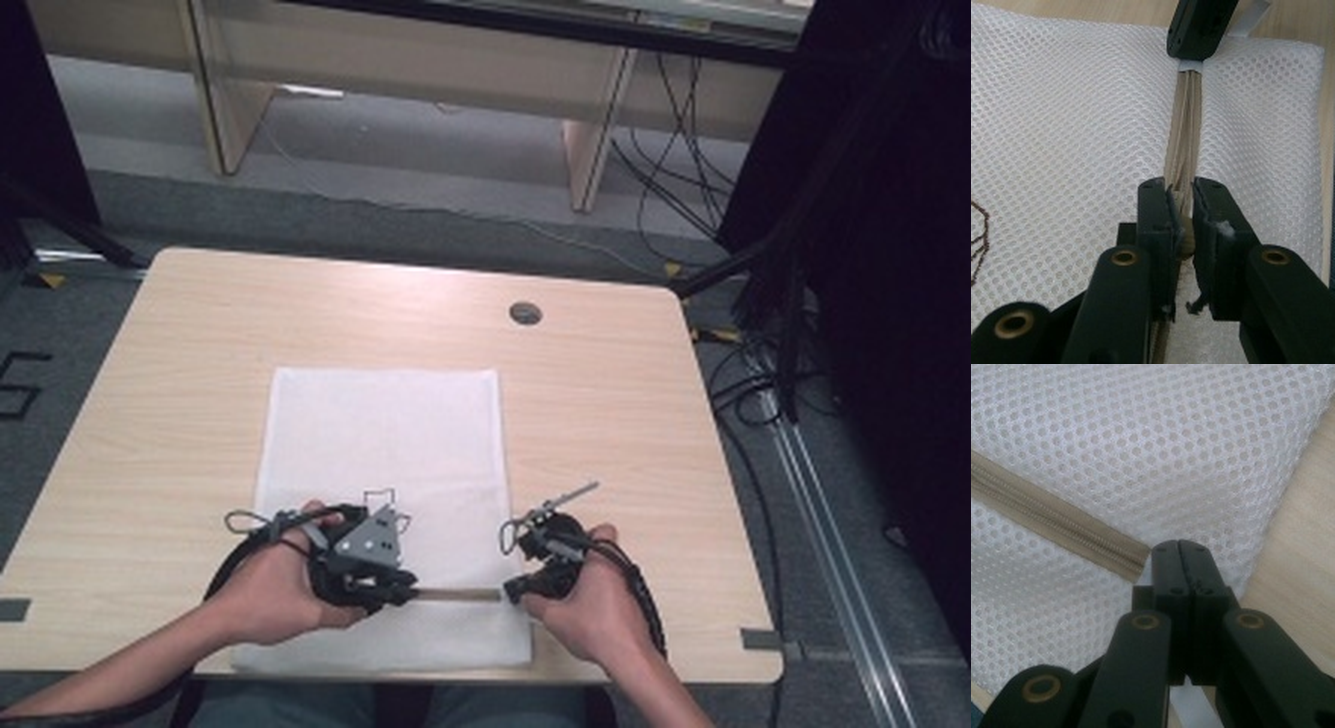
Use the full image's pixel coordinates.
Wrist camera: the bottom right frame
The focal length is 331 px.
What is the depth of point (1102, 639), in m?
0.10
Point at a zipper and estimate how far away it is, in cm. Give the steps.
Location: (1015, 504)
Edges: (975, 496), (994, 463)
Size in the image = √((994 - 975)² + (496 - 463)²) = 38 px
Physical size ≈ 1.4 cm
Depth = focal length × physical size / size in the image = 331 × 1.4 / 38 = 12.2 cm
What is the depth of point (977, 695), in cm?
12.5
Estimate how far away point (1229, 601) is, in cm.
7.1
